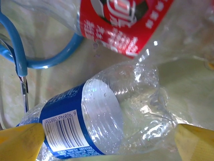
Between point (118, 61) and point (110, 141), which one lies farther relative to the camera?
point (118, 61)

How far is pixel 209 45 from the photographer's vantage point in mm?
93

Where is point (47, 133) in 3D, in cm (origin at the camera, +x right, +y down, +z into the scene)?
(-4.1, 3.7, 9.1)

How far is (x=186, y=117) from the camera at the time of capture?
4.56 inches

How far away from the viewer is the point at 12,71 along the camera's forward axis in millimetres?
153

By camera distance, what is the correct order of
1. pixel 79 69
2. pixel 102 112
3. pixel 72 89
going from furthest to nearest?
1. pixel 79 69
2. pixel 72 89
3. pixel 102 112

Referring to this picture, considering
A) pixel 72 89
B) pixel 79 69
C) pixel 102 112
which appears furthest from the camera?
pixel 79 69

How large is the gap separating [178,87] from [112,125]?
69mm

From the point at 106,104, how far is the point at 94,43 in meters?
0.063

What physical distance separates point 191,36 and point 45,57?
5.10 inches

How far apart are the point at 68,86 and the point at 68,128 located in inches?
2.49

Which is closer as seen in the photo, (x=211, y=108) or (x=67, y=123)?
(x=67, y=123)

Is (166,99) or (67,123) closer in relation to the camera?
(67,123)

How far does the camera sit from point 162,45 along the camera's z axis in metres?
0.098

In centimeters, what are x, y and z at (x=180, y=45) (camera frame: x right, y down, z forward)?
(5.5, -2.6, 9.7)

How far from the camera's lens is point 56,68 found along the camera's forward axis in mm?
136

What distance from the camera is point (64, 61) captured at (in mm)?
131

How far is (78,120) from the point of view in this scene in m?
0.078

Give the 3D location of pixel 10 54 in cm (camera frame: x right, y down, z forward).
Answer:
(-10.3, -2.7, 13.9)

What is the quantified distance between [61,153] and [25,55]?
107 millimetres

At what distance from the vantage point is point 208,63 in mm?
98

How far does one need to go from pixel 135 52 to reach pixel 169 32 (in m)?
0.050

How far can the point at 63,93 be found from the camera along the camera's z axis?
10.1cm
